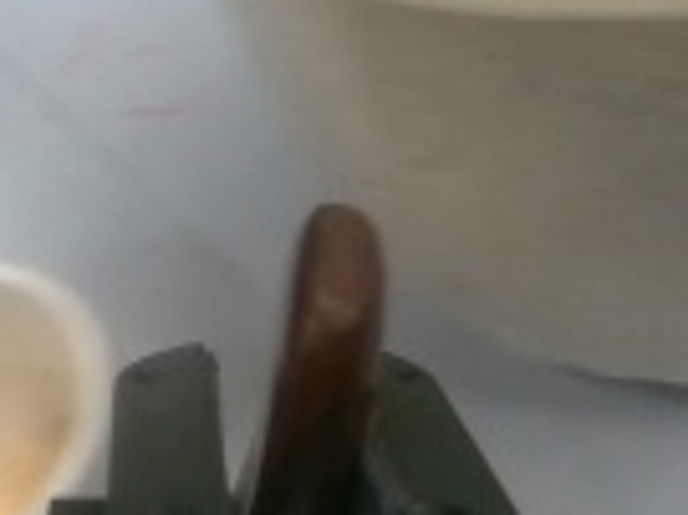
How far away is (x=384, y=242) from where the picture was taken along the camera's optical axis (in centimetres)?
21.2

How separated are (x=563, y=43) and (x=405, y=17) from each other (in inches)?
0.78

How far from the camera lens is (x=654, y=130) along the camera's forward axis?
0.147 meters

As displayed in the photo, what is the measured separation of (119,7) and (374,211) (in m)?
0.161

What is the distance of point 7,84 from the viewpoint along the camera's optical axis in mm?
325

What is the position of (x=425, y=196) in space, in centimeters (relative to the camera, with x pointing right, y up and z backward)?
(1.2, 0.9, -18.2)

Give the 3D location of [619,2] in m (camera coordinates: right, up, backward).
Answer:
(0.026, 0.025, -0.117)

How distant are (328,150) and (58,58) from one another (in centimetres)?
15.6

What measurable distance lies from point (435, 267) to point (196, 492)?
0.126 metres

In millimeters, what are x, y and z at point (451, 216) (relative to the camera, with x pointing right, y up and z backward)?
(16, 6, -183)

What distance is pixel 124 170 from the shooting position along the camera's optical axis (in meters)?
0.296

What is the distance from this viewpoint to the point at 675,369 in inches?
8.15

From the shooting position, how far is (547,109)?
149 millimetres

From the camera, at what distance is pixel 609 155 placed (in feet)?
0.505

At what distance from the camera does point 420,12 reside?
0.467 feet

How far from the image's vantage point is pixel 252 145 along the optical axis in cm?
29.1

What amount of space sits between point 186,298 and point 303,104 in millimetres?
90
